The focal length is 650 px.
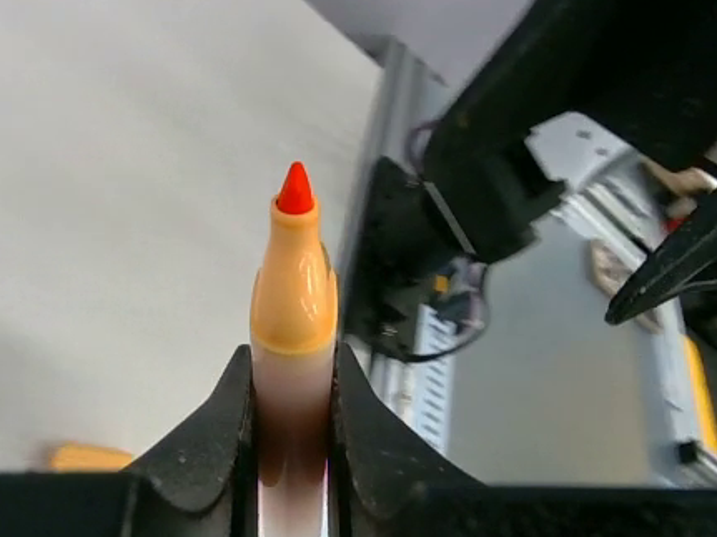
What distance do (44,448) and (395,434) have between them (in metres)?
0.27

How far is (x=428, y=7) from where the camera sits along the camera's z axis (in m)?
0.72

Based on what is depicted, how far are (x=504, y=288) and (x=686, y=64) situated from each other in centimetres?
50.3

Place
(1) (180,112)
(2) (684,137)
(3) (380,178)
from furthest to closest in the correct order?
(3) (380,178) > (1) (180,112) > (2) (684,137)

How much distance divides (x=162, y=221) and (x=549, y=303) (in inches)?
18.38

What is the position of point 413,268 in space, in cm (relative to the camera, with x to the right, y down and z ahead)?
(4.3, 0.0, 52.9)

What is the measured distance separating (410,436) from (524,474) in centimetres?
51.5

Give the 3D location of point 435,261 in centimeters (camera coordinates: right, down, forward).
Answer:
(5.9, -0.5, 52.1)

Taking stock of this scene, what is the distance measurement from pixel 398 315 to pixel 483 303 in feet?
0.47

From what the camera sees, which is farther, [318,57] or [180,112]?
[318,57]

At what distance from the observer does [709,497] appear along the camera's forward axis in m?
0.04

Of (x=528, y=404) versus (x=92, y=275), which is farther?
(x=528, y=404)

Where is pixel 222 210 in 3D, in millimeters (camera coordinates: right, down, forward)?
(-97, -41, 456)

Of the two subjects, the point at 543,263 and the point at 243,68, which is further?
the point at 543,263

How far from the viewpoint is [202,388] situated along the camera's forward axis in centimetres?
38.5

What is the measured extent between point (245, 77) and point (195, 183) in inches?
5.29

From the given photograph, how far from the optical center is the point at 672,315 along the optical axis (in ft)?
3.19

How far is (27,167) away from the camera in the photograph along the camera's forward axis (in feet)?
1.19

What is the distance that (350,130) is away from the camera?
2.007 ft

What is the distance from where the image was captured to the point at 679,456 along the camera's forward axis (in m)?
0.78

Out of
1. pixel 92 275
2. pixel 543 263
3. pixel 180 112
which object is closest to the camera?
pixel 92 275

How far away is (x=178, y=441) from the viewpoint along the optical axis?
9.2cm

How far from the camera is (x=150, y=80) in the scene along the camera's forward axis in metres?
0.46
